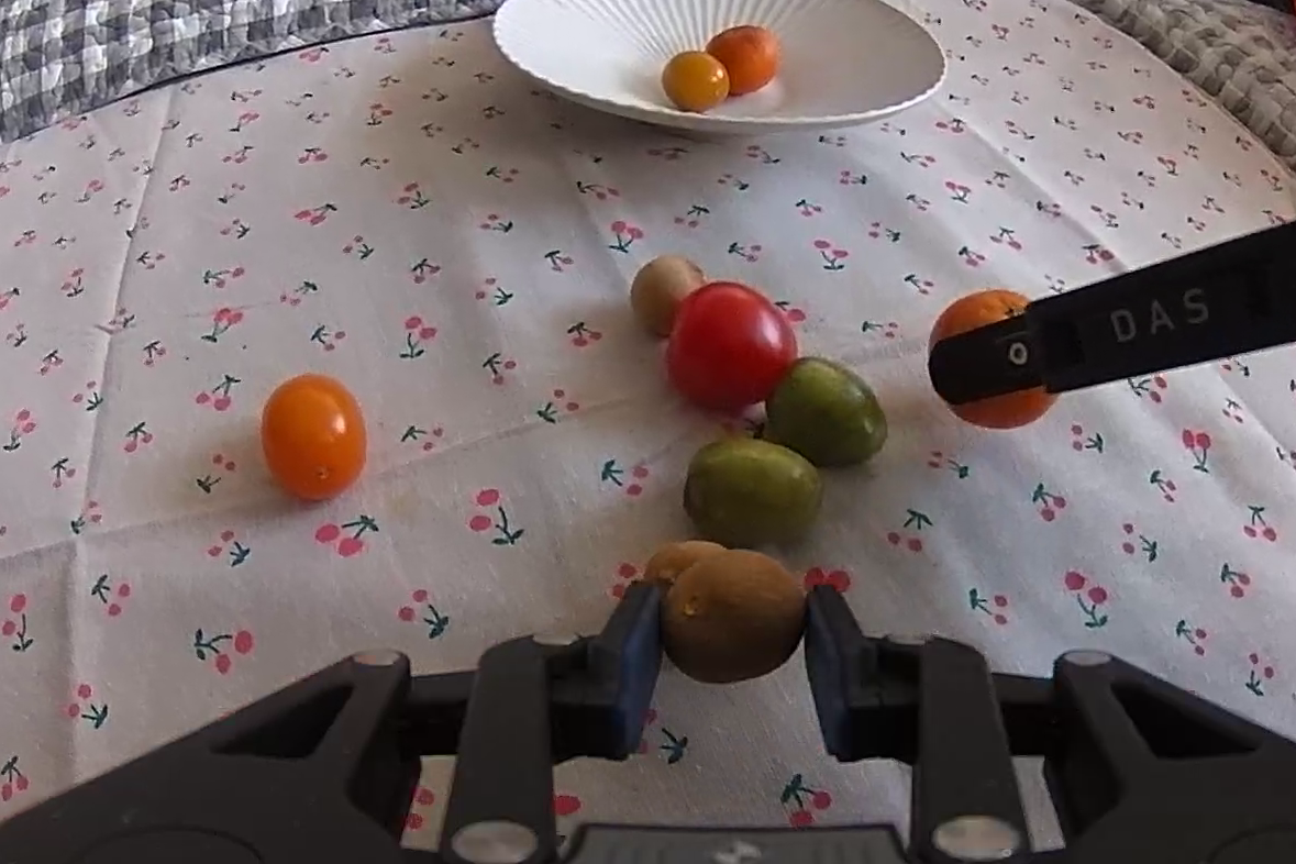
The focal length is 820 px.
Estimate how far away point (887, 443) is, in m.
0.24
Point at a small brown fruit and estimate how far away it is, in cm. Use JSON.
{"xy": [735, 610], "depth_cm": 13.4}
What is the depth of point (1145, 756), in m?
0.07
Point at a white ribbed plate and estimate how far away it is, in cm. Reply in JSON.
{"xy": [595, 30], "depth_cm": 38.0}
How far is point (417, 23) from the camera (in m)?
0.40
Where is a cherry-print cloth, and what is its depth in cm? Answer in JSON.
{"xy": [88, 571], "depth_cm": 17.7}
